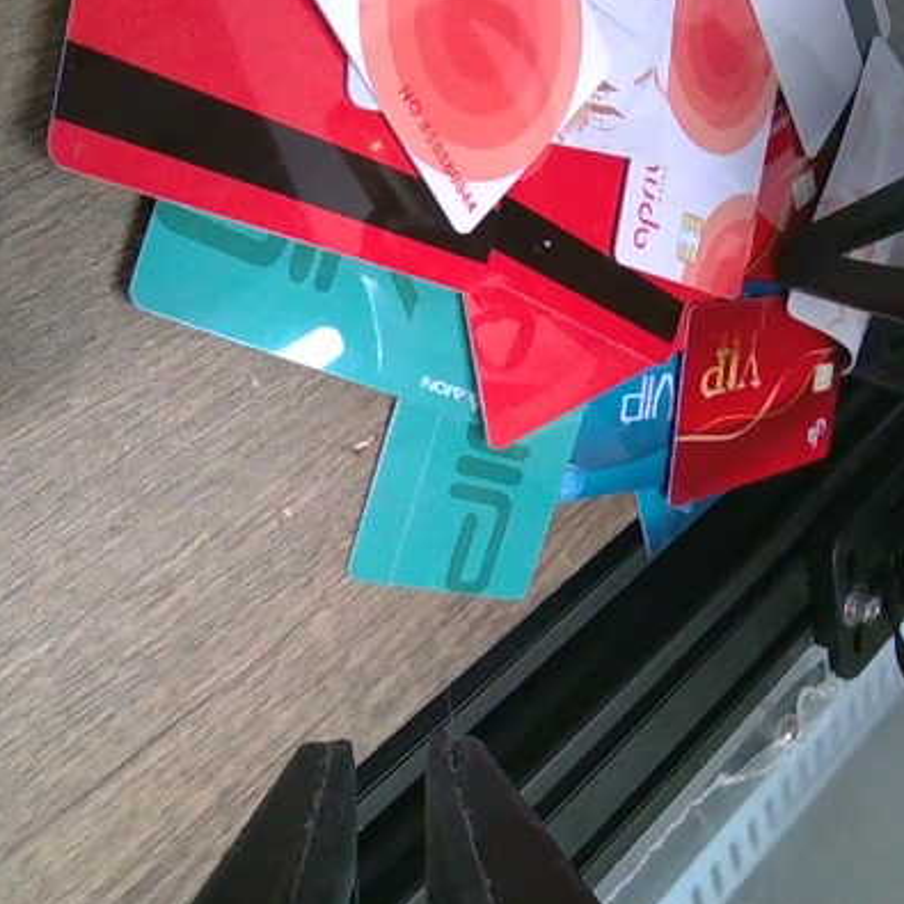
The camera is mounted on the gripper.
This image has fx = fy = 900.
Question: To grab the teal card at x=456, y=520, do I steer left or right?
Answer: Right

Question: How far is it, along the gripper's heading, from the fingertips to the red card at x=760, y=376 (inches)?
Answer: 6.7 in

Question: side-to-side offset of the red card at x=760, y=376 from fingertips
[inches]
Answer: 4.2 in right

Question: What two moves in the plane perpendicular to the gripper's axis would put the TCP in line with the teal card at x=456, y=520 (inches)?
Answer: 0.6 in right, 0.9 in down

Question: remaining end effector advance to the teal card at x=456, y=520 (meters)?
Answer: 0.103 m

